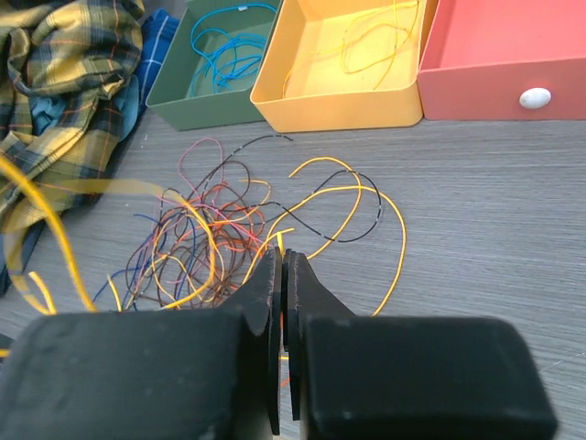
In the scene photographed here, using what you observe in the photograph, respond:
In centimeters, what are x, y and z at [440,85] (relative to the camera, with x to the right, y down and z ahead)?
(12.9, -11.8, 31.4)

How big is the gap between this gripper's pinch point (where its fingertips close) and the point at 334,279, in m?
0.195

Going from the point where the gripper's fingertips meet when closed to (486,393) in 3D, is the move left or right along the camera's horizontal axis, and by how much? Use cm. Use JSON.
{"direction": "right", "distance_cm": 1.9}

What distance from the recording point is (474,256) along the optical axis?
0.293 meters

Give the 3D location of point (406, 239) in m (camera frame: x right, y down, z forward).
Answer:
(0.101, 0.018, 0.322)

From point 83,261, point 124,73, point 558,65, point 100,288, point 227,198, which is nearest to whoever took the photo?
point 558,65

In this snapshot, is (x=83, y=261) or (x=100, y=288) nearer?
(x=100, y=288)

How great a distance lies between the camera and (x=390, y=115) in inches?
14.06

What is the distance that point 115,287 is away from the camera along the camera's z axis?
0.452 metres

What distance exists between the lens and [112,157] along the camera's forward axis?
577mm

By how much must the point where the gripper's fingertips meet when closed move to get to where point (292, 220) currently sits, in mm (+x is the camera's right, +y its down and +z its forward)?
(1, -17, 232)

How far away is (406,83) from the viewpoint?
391 mm

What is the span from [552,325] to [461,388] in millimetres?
287

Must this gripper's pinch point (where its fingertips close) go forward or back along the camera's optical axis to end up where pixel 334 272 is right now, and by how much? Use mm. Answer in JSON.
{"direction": "forward", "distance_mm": 189}

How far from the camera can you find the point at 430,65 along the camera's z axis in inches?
13.56

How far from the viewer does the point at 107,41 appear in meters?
0.534

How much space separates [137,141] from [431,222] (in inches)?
18.19

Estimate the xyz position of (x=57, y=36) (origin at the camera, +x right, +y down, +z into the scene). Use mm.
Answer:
(-341, -263, 510)

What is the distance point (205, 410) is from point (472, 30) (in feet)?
1.502

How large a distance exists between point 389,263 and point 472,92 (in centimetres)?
16.6

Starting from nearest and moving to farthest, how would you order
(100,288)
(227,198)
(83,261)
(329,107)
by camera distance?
1. (329,107)
2. (227,198)
3. (100,288)
4. (83,261)

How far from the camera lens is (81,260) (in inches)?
19.80

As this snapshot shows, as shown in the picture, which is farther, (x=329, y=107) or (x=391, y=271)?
(x=329, y=107)

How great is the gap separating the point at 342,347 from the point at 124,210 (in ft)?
1.763

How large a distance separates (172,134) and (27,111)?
24.1cm

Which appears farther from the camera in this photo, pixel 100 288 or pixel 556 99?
pixel 100 288

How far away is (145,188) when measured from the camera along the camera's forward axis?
50.9 cm
